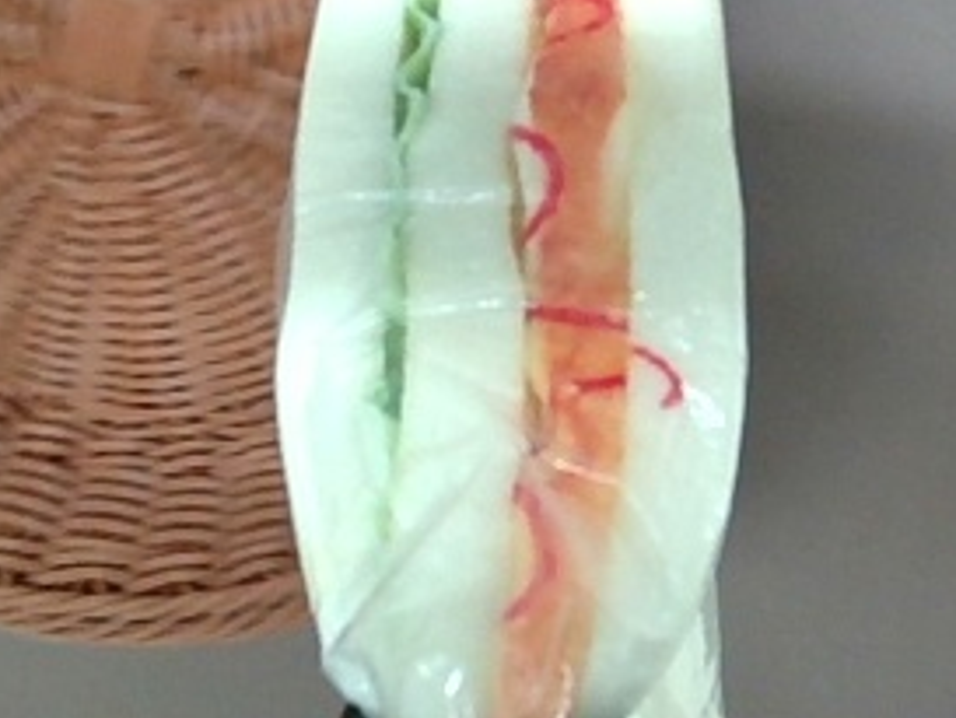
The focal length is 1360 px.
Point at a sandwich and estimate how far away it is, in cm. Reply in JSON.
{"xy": [513, 394], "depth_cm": 13.7}
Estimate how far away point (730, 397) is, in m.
0.14
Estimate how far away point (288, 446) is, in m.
0.14
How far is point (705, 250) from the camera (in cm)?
14.3
